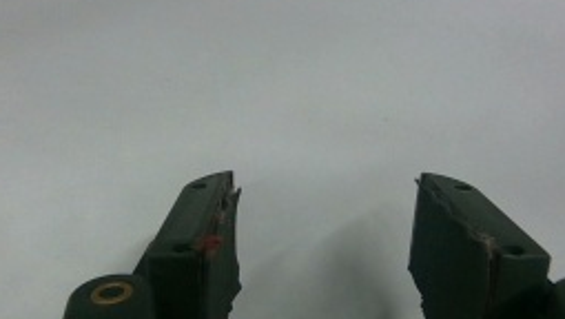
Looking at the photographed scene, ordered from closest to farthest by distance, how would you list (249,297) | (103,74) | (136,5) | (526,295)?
(526,295) → (249,297) → (103,74) → (136,5)

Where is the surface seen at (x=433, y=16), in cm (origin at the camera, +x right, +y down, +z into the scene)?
(5.8, -5.4, 18.9)

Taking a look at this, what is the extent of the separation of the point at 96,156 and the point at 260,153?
0.153ft

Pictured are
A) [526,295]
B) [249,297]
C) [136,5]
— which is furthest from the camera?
[136,5]

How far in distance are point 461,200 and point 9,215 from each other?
4.32 inches

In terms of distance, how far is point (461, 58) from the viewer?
17.6cm

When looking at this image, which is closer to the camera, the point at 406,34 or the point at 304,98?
the point at 304,98

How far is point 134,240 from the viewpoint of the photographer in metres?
0.122

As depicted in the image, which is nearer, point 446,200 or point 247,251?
point 446,200

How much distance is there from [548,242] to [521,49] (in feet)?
0.269

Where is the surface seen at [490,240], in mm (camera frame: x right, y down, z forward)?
(32, 12, 73)

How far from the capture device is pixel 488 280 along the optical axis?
70mm

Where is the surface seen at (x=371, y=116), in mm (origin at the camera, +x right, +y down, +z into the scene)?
(28, -14, 155)

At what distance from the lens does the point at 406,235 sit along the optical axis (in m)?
0.130

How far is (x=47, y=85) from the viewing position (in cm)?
15.1

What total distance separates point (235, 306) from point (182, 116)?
0.062m

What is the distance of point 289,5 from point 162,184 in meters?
0.090

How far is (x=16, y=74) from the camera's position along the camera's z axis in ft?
0.500

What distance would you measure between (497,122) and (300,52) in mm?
70

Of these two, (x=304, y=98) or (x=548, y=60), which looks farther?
(x=548, y=60)

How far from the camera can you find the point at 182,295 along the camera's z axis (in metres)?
0.071

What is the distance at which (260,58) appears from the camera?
0.546 ft

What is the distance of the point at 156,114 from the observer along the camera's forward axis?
14.8 centimetres
